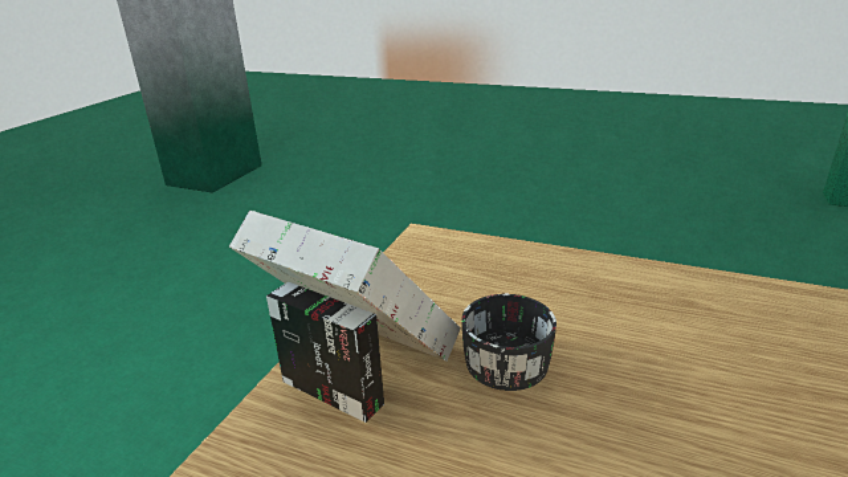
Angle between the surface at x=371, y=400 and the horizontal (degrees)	90 deg
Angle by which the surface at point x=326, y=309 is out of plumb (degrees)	90 deg
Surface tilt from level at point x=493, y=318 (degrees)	85 deg
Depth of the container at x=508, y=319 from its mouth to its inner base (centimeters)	5.7 cm
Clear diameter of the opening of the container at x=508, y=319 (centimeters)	9.8 cm
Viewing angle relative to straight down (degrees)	62 deg
